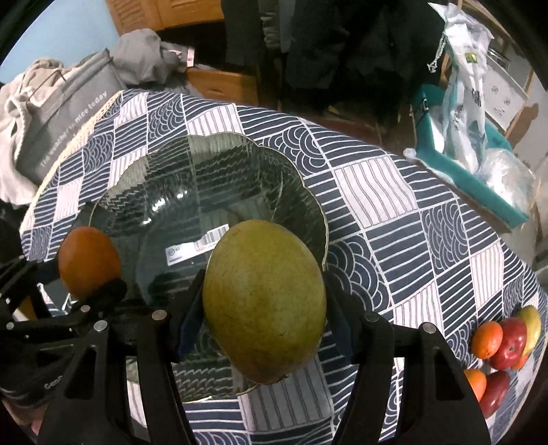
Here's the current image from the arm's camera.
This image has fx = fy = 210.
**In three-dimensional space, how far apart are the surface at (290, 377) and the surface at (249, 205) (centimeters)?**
Around 16.4 cm

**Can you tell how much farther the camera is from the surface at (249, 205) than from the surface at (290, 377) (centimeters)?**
Around 8.2 cm

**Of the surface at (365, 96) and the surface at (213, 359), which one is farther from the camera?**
The surface at (365, 96)

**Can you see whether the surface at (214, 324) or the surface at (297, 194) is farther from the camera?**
The surface at (297, 194)

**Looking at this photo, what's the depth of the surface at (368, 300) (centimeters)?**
Around 14.8 cm

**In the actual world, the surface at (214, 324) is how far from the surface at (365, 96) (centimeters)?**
Around 57.9 cm

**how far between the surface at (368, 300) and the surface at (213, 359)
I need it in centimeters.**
Around 14.2 cm

